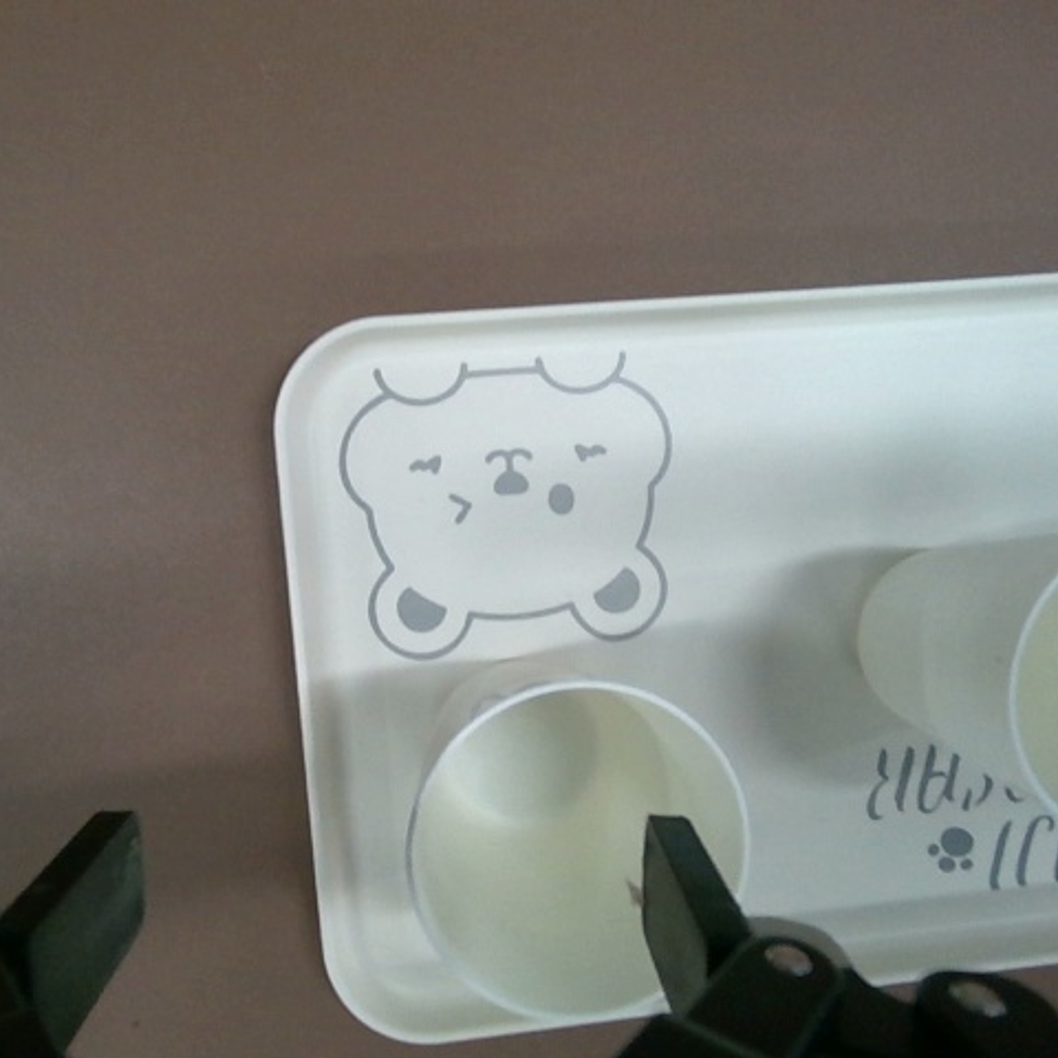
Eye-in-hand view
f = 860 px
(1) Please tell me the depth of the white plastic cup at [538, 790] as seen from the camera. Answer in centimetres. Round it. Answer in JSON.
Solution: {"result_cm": 27}
